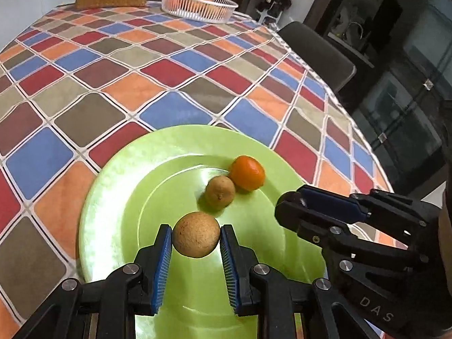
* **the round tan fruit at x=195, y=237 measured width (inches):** 1.0
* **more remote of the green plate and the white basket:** white basket
